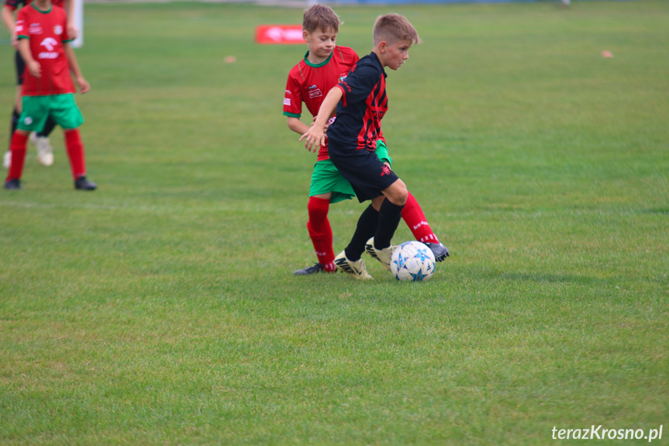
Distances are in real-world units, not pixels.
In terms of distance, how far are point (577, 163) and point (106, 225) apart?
236 inches

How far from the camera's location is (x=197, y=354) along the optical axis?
24.6 ft

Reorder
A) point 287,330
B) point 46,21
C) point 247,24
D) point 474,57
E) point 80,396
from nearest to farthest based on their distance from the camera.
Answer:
point 80,396 < point 287,330 < point 46,21 < point 474,57 < point 247,24

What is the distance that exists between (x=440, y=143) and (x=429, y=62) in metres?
19.5

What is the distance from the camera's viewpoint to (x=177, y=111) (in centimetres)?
2805

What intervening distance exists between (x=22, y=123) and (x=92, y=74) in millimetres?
22726

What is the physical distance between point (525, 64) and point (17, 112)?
770 inches

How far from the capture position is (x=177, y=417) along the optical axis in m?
6.14

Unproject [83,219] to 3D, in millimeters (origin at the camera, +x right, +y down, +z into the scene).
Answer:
(-2573, -32, 14289)

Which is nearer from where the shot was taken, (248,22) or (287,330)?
(287,330)

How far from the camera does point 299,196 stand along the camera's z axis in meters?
15.8

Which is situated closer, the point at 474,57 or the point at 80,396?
the point at 80,396

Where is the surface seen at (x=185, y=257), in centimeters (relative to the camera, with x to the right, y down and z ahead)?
(-124, 28, 1158)

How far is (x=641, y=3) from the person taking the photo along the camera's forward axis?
78.8 metres

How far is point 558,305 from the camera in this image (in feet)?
26.5

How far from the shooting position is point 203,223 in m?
13.8

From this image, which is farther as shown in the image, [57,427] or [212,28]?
[212,28]

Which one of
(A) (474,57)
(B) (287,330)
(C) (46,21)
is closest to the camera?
(B) (287,330)

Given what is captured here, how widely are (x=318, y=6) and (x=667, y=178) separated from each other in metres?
6.42

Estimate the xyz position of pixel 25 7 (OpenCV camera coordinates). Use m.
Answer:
(-3.51, -2.45, 15.85)

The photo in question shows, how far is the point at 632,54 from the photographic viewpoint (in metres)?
36.7

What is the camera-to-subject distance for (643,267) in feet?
30.5

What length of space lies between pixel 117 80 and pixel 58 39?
69.1ft
